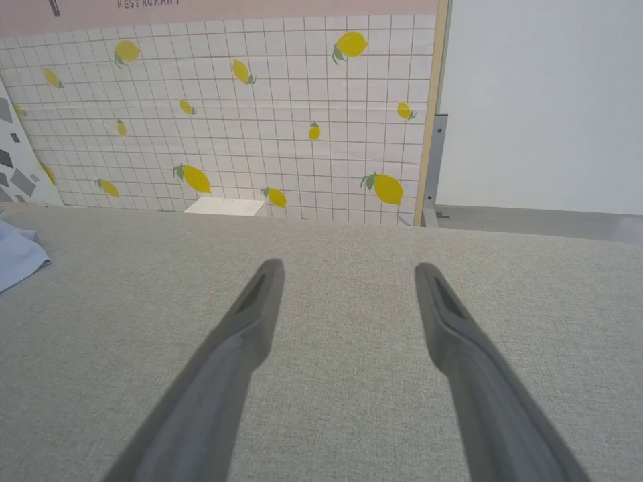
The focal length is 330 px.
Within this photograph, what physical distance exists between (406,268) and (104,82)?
3.326 ft

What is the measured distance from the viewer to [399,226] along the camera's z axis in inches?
17.16

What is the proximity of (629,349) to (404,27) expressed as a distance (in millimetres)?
722

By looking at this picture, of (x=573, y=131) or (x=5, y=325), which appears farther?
(x=573, y=131)

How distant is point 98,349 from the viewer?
0.274 m

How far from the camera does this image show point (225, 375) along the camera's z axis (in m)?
0.071

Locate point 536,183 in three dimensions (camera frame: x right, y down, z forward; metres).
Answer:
(0.664, -0.176, 0.976)

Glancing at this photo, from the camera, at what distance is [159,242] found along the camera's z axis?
41.5 cm

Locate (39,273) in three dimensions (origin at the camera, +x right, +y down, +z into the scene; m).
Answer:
(-0.311, 0.036, 0.371)

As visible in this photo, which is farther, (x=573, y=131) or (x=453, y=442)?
(x=573, y=131)

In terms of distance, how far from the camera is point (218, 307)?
306 millimetres

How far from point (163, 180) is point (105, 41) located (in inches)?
15.33

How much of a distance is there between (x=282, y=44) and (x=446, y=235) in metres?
0.638

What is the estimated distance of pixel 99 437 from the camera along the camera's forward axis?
0.686 feet

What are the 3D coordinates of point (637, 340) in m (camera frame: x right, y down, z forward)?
(0.275, 0.087, 0.264)

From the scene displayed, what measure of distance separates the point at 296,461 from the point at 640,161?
121.0 centimetres

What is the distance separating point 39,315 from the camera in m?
0.313

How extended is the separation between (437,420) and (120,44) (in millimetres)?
1080

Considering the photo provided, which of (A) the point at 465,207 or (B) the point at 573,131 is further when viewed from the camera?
(A) the point at 465,207

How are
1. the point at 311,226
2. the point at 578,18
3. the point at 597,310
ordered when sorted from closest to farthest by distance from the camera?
the point at 597,310
the point at 311,226
the point at 578,18

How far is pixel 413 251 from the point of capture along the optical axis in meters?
0.380

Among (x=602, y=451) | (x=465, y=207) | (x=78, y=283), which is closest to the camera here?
(x=602, y=451)

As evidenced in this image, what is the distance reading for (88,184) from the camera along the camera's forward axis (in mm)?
1138
